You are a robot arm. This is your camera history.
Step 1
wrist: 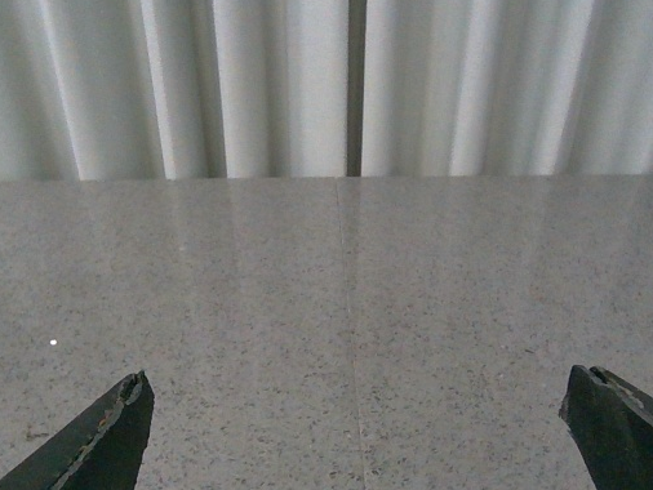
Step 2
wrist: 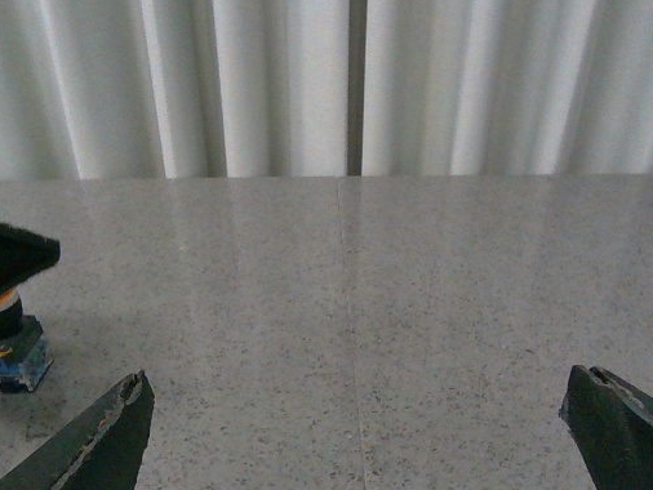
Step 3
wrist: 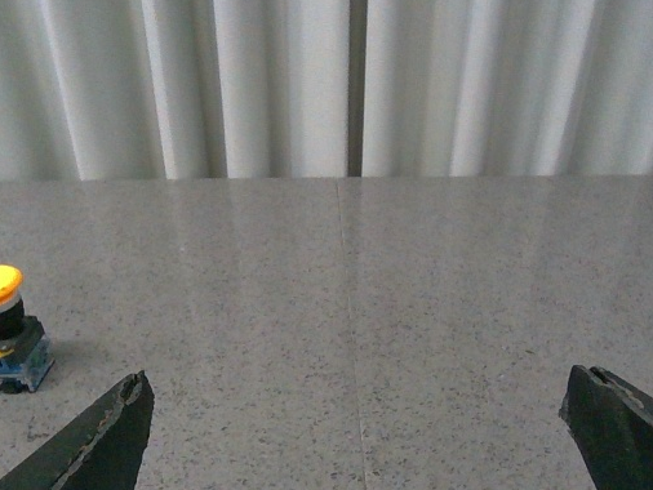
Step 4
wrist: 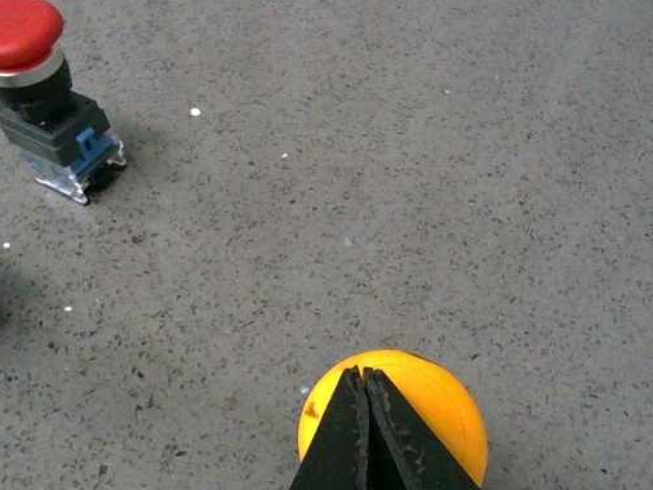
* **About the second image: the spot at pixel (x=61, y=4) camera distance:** 0.568 m.
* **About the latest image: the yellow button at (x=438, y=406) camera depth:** 0.099 m.
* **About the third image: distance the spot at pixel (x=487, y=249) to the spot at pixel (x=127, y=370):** 0.334 m.
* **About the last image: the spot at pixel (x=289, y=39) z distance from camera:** 0.294 m.
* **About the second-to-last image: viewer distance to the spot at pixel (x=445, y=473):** 0.266 m.
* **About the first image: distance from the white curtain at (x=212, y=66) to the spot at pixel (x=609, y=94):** 0.495 m.
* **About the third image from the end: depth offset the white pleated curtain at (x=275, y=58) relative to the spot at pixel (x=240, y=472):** 0.372 m.
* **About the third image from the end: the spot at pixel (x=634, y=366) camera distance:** 0.344 m.
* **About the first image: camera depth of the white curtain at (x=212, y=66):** 0.638 m.
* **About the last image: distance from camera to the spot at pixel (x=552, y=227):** 0.225 m.
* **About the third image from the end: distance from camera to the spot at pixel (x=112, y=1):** 0.599 m.
